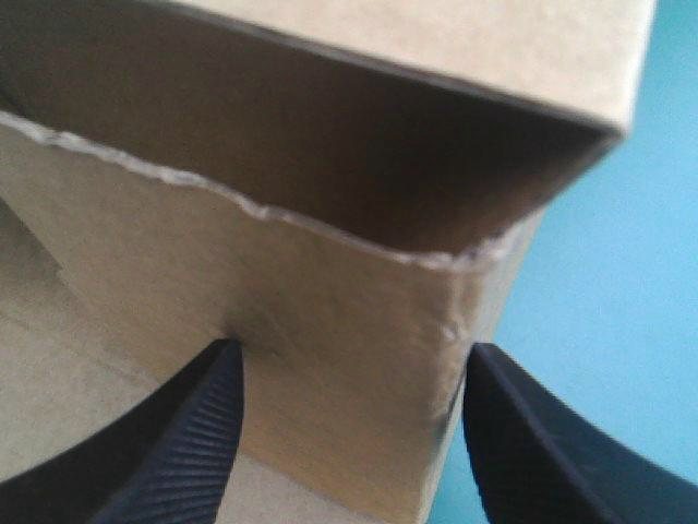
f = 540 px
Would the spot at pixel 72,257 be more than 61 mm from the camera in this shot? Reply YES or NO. YES.
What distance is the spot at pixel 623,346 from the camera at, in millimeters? Roughly 255 mm.
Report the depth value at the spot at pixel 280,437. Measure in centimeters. Roughly 18.4 cm.
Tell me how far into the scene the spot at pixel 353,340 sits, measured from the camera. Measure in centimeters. Roughly 9.6 cm.
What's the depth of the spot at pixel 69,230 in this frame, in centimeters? Roughly 12.5 cm.
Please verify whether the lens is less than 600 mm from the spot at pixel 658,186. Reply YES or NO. YES.
